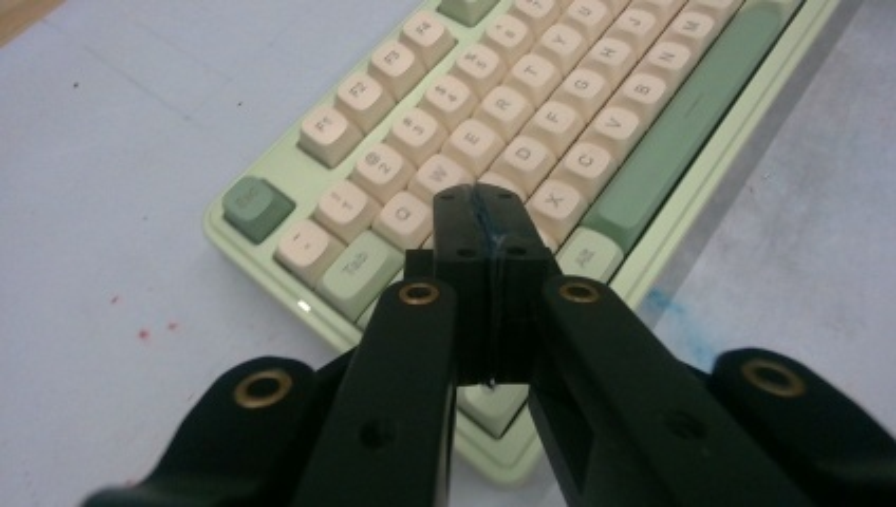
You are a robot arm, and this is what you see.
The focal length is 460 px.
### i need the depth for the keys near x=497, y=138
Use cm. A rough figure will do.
It's about 16 cm away.

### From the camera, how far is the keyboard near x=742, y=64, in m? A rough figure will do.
I'd say 0.17 m.

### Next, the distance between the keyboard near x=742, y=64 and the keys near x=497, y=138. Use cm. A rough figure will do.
Roughly 9 cm.

